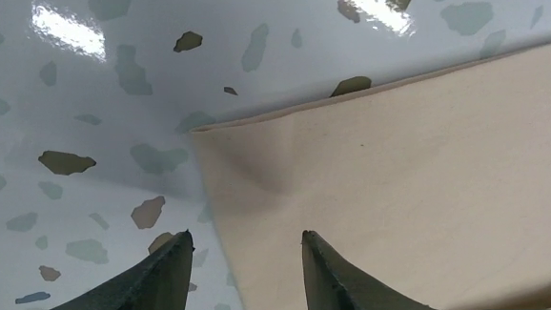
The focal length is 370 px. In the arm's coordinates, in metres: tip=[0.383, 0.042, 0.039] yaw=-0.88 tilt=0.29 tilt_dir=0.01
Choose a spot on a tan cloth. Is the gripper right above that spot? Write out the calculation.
Tan cloth: pixel (430, 178)
Where the gripper would land: (238, 194)
Error right in the picture: about 0.098 m
Error up in the picture: about -0.004 m
Picture right, in the arm's axes = (cos(yaw), sin(yaw)) = (cos(-0.88), sin(-0.88)) = (0.637, -0.771)
Picture up, in the arm's axes = (-sin(yaw), cos(yaw)) = (0.771, 0.637)
Move = error right * picture right + error up * picture up = 0.098 * (0.637, -0.771) + (-0.004) * (0.771, 0.637) = (0.059, -0.078) m
New position = tip + move = (0.383, 0.042) + (0.059, -0.078) = (0.442, -0.036) m
Distance to move = sqrt(0.059^2 + (-0.078)^2) = 0.098 m
Lined up (within 0.02 m)? 0.098 >= 0.02, so no
